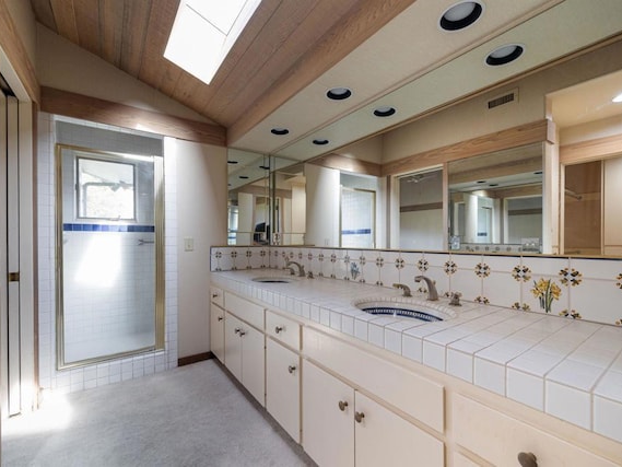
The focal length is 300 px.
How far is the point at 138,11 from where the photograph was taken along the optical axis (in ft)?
5.38

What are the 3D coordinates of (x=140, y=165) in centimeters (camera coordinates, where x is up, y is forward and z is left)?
(58, 256, 147)

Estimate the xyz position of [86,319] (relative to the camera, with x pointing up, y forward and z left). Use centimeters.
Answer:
(-71, 246, 185)

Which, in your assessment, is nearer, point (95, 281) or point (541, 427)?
point (541, 427)

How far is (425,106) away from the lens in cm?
156

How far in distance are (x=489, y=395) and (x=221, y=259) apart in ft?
7.65

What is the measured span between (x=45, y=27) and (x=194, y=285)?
2.09m

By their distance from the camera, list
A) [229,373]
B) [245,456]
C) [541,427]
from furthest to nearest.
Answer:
1. [229,373]
2. [245,456]
3. [541,427]

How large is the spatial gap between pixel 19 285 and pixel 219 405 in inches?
58.4

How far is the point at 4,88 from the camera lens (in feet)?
5.80

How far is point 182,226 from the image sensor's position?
8.32ft

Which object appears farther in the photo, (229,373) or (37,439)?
(229,373)

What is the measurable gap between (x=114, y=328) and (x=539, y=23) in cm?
334

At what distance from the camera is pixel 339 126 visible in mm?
2055

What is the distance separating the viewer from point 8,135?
6.14ft

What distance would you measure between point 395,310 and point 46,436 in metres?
2.06

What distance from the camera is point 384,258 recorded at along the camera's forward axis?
1711mm

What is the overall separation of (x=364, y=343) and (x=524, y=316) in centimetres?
60

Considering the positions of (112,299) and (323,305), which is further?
(112,299)

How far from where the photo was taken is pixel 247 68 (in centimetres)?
183

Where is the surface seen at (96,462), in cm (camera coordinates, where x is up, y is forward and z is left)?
(-114, 148, 107)

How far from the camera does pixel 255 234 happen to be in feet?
9.37

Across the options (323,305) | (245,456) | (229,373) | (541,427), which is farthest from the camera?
(229,373)
